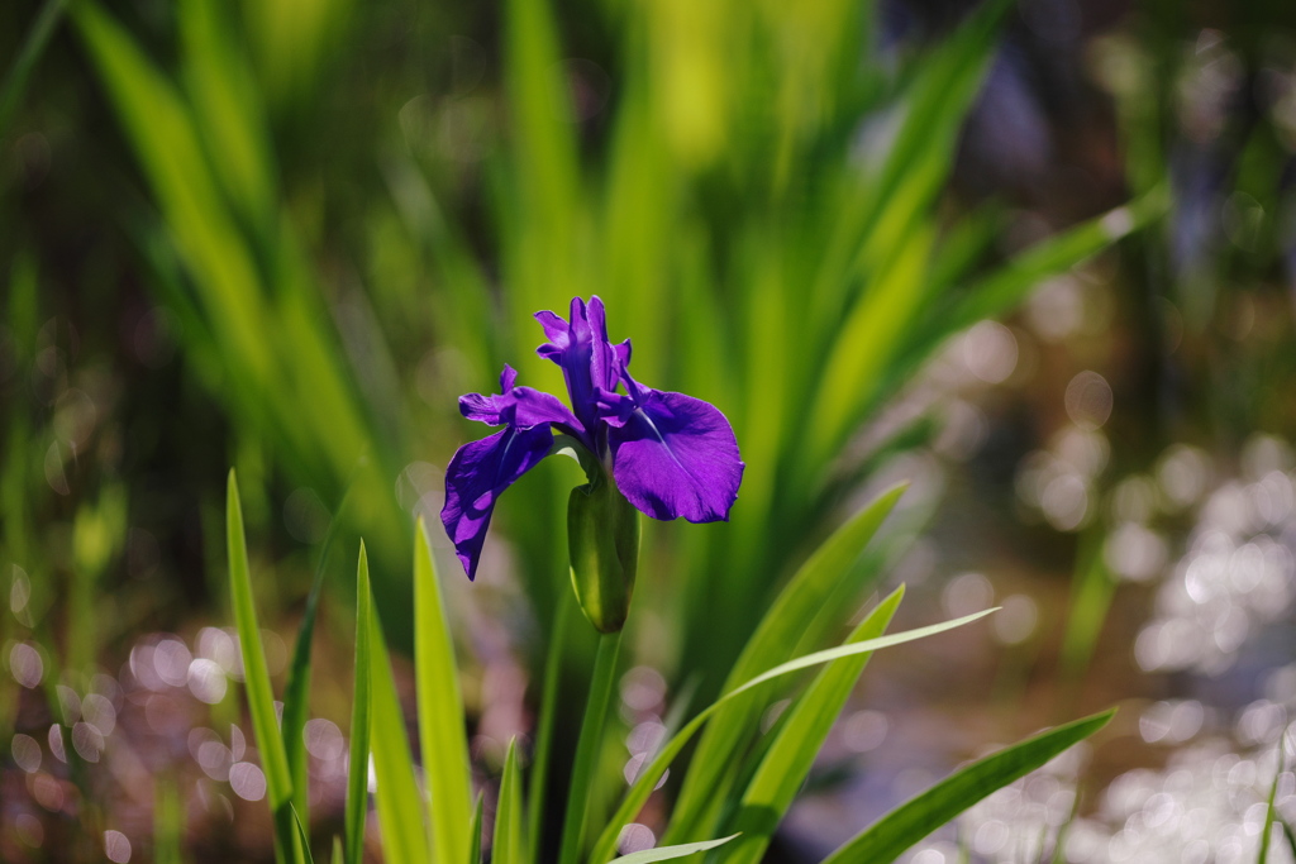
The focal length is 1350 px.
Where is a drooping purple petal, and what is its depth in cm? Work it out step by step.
Pixel: (486, 485)
Opposite edges: (452, 542), (551, 396)
Span in pixels = √((551 − 452)² + (542 − 396)²) = 176 px
Real span ≈ 5.4 cm
Distance from the camera = focal length × real span ÷ span in pixels = 1350 × 5.4 ÷ 176 = 41.4 cm
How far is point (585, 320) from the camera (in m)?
0.443
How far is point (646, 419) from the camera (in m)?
0.415
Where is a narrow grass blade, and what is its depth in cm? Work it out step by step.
Pixel: (772, 653)
Opposite edges: (666, 840), (900, 485)
Span in pixels = √((900 − 666)² + (840 − 485)²) = 425 px
Real span ≈ 16.8 cm
Distance from the camera = focal length × real span ÷ span in pixels = 1350 × 16.8 ÷ 425 = 53.4 cm
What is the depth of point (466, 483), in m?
0.415
